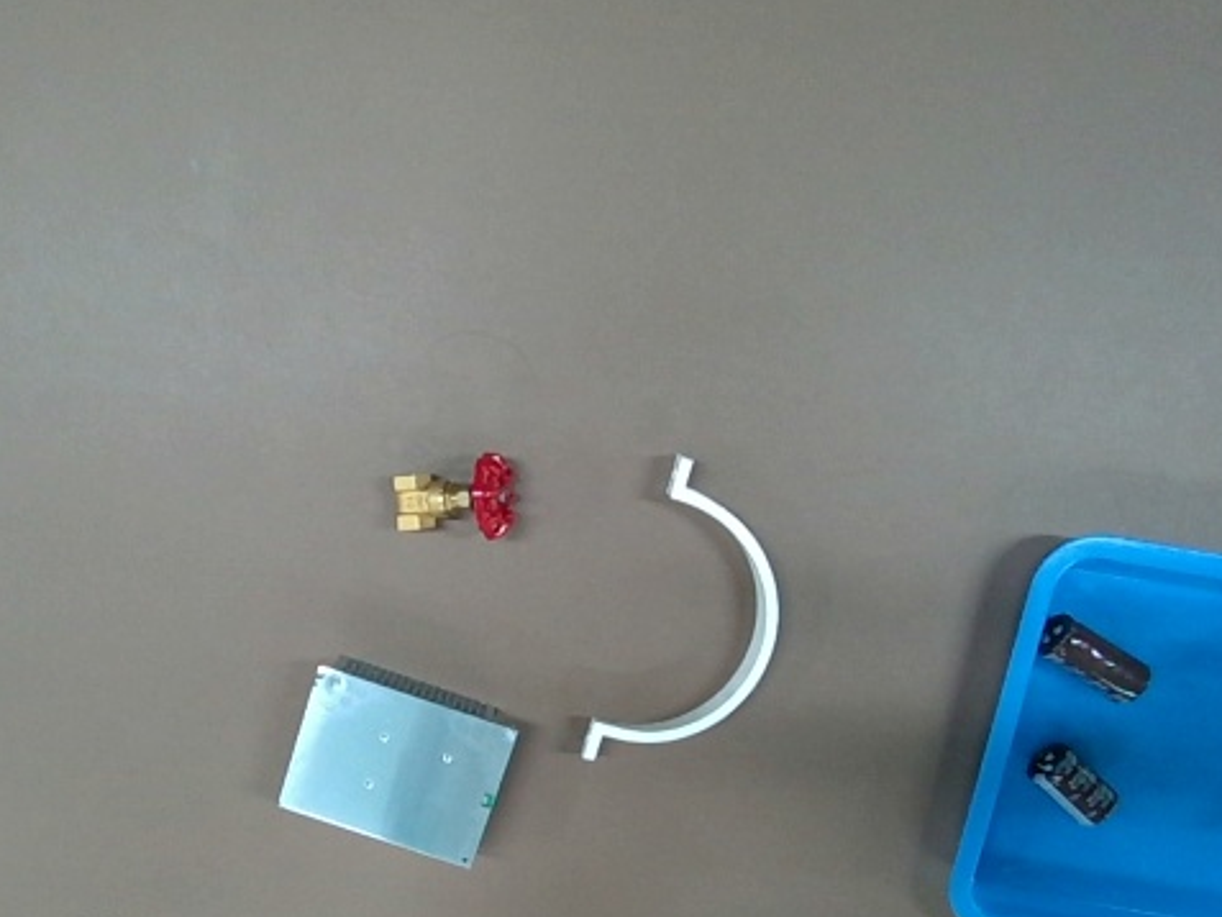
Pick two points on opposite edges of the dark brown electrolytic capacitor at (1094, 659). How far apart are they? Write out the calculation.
Physical size: about 6.6 cm
Edge pixels: (1046, 630), (1144, 690)
Size in pixels = sqrt((1144 - 1046)^2 + (690 - 630)^2) = 115 px
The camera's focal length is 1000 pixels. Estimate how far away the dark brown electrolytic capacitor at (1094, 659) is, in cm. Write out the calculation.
Depth = focal length * physical size / size in pixels = 1000 * 6.6 / 115 = 57.4 cm
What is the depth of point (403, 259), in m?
0.607
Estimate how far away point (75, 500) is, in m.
0.645
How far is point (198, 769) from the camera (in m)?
0.673
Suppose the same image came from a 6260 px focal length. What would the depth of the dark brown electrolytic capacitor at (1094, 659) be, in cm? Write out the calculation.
Depth = focal length * physical size / size in pixels = 6260 * 6.6 / 115 = 359.3 cm
